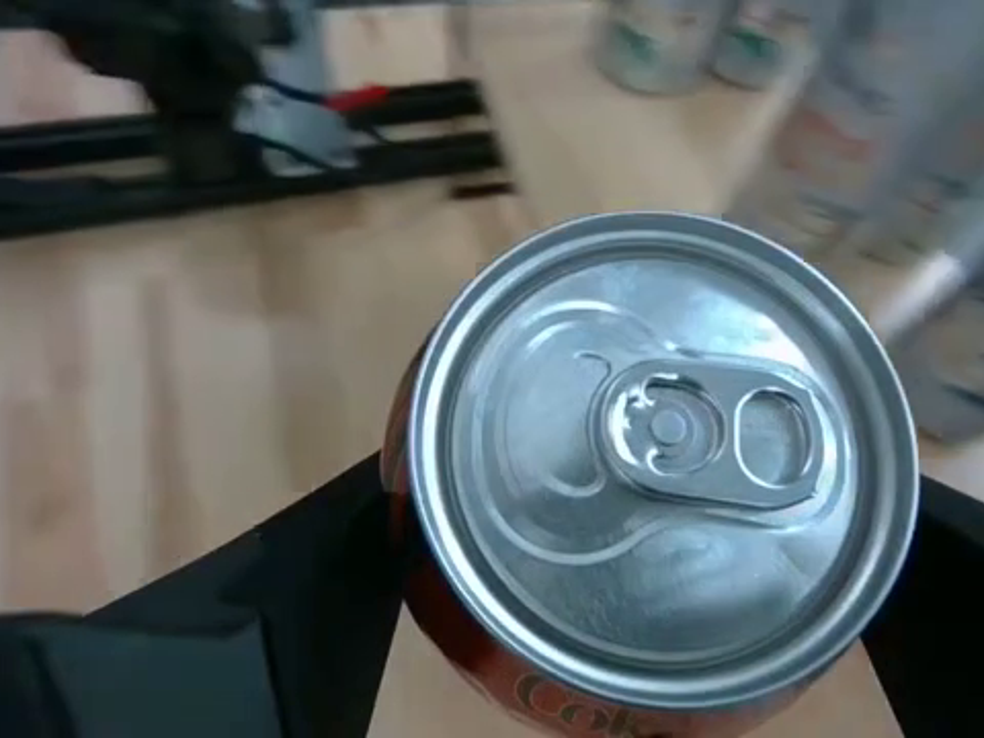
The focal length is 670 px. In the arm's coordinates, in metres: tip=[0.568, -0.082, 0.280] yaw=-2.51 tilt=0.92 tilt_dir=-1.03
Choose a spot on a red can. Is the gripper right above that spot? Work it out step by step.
Red can: at (659, 443)
Going straight down, the gripper lands at: (634, 475)
Gap right in the image ≈ -0.006 m (as if seen from straight overhead; perspective puts the point's pixel right of the landing spot)
Gap up in the image ≈ -0.013 m (as if seen from straight overhead; perspective puts the point's pixel above the landing spot)
Image right, in the arm's axes = (cos(yaw), sin(yaw)) = (cos(-2.51), sin(-2.51)) = (-0.807, -0.590)
Image up, in the arm's axes = (-sin(yaw), cos(yaw)) = (0.590, -0.807)
Move = gap right · image right + gap up · image up = -0.006 · (-0.807, -0.590) + (-0.013) · (0.590, -0.807) = (-0.003, 0.014) m
New position = tip + move = (0.568, -0.082) + (-0.003, 0.014) = (0.565, -0.068) m
Length of the move = √((-0.003)² + 0.014²) = 0.014 m
Lined up (within 0.02 m)? 0.014 < 0.02, so yes
